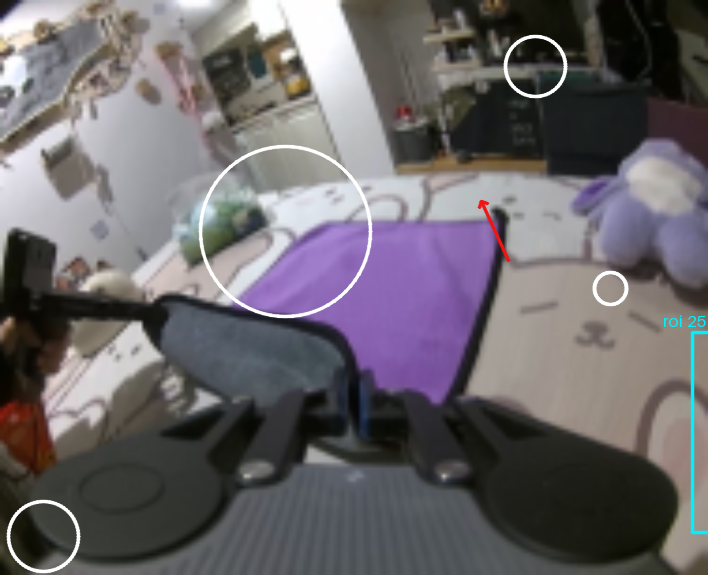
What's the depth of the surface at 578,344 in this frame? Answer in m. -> 0.212 meters from the camera.
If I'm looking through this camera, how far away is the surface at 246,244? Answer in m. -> Depth: 0.560 meters.
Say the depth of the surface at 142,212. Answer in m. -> Roughly 0.949 meters.
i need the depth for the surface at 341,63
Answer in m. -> Roughly 1.744 meters from the viewpoint.
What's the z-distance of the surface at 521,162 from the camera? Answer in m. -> Roughly 1.700 meters.
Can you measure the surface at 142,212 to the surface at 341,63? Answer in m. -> Looks like 1.613 meters.
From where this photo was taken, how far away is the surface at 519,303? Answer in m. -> Estimated at 0.264 meters.
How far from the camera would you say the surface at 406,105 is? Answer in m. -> It's 2.128 meters away.
